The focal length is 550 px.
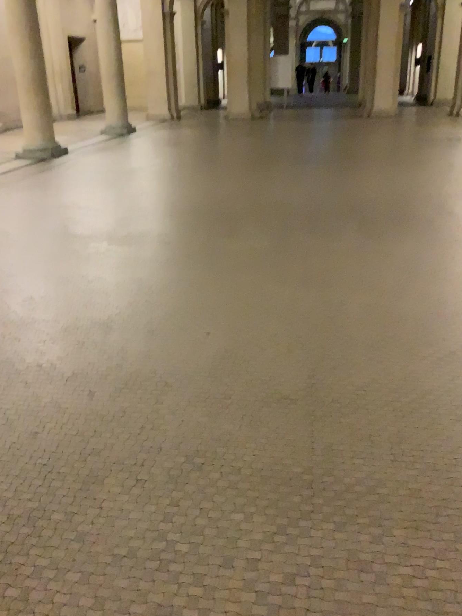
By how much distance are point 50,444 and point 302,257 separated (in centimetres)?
263

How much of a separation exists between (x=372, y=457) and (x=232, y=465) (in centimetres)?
56

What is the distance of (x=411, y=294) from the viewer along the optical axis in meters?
3.66

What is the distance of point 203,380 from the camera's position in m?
2.75

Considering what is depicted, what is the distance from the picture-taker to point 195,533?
1.86 meters

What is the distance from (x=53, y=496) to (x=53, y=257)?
2.82 meters

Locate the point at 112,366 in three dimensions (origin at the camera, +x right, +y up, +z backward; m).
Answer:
(-0.61, -0.31, -2.88)

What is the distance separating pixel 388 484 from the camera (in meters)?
2.05

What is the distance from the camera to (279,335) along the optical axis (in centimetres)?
317

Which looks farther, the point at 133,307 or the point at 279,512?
the point at 133,307

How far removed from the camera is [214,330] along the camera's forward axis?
3.25m

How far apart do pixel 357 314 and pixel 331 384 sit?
2.78ft

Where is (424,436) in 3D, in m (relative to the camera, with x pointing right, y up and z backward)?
(0.80, -0.54, -2.29)

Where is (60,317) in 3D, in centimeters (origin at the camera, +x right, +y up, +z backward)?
(-107, -6, -347)

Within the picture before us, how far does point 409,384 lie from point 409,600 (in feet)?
3.93

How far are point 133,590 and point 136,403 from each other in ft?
3.27

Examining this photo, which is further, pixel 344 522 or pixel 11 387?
pixel 11 387

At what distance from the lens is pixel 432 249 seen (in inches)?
175

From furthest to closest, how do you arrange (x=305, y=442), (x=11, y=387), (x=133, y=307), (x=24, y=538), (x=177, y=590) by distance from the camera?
(x=133, y=307) > (x=11, y=387) > (x=305, y=442) > (x=24, y=538) > (x=177, y=590)

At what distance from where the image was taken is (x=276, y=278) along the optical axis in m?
3.99

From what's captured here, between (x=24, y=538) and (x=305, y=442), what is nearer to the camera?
(x=24, y=538)

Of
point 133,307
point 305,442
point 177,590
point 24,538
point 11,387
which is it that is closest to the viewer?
point 177,590

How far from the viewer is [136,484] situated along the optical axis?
2.08 m
